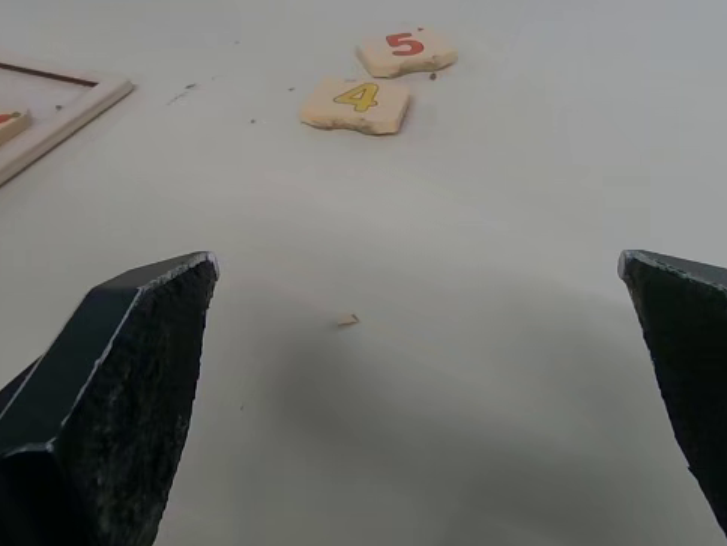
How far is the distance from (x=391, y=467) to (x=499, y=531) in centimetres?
2.2

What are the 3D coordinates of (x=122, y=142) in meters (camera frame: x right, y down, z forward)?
(-0.080, -0.043, 0.189)

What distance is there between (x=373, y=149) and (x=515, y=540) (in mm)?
123

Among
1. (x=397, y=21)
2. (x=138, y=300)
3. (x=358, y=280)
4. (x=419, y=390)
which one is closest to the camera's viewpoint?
(x=138, y=300)

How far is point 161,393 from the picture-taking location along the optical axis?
3.05 inches

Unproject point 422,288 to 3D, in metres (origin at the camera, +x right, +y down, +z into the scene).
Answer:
(0.014, 0.004, 0.143)

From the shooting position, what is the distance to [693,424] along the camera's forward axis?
8.2cm

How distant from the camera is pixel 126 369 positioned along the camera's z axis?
68mm

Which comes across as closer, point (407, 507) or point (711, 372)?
point (711, 372)

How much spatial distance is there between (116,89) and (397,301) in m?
0.140

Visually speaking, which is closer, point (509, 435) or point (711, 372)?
point (711, 372)

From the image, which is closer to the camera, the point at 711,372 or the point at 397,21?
the point at 711,372

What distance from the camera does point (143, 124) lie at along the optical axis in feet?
0.645

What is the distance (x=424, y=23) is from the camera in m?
0.253

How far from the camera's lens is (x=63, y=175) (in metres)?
0.177

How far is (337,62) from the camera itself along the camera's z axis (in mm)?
229

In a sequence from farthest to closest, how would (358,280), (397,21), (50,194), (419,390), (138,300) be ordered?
(397,21) > (50,194) > (358,280) > (419,390) > (138,300)

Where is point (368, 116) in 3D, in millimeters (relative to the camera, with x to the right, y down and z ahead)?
(2, -52, 191)

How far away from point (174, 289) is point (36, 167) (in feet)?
0.416

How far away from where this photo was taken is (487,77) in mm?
218

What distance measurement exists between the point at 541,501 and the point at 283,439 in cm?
4.8

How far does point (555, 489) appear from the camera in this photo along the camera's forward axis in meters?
0.103
